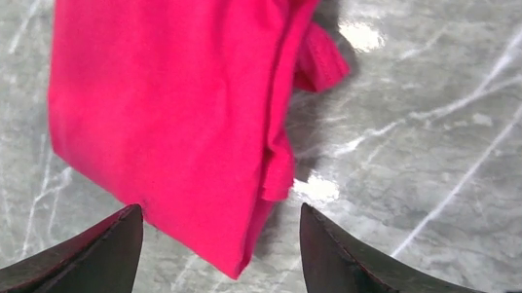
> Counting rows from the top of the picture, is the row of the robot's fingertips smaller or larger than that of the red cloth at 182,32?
larger
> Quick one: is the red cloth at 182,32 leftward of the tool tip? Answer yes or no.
yes
